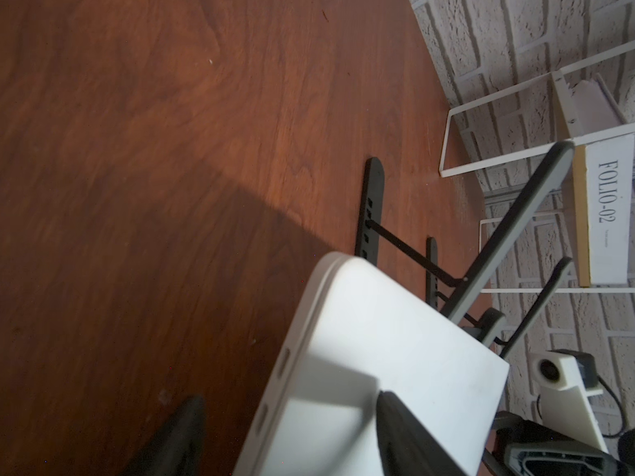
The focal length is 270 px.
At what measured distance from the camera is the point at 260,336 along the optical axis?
0.139 meters

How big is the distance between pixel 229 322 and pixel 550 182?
0.198m

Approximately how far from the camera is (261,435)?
0.230 ft

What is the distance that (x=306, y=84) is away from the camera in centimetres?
20.6

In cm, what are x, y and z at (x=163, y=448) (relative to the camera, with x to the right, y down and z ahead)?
(-3.7, 4.8, 6.2)

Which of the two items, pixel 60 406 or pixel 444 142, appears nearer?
pixel 60 406

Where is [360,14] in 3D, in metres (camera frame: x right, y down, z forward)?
(0.044, -0.220, 0.303)

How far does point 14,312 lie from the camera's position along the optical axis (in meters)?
0.070

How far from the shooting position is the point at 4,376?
6.7cm

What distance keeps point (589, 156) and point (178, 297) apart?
0.508 meters

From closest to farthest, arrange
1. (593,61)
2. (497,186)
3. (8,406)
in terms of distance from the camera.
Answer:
(8,406)
(593,61)
(497,186)

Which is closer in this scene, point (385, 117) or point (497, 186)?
point (385, 117)

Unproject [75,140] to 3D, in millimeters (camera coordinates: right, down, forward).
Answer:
(-83, -32, 88)

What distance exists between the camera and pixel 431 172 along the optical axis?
438 millimetres

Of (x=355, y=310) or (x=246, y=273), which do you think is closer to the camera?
(x=355, y=310)

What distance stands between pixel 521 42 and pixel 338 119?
0.492 m

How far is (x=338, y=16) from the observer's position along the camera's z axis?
261mm

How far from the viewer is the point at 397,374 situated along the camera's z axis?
104mm

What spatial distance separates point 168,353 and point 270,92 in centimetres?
14.9

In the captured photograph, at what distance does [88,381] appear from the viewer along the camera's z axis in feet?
0.265

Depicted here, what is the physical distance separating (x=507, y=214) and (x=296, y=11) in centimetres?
19.5

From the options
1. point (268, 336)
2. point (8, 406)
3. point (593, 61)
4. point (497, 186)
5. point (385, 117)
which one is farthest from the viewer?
point (497, 186)

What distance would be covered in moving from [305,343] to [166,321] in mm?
63
